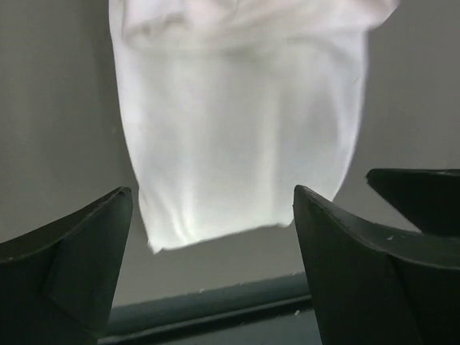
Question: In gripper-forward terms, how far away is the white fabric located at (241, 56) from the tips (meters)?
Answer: Approximately 0.122 meters.

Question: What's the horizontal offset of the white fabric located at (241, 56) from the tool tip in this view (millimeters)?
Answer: Looks like 22 millimeters to the right.

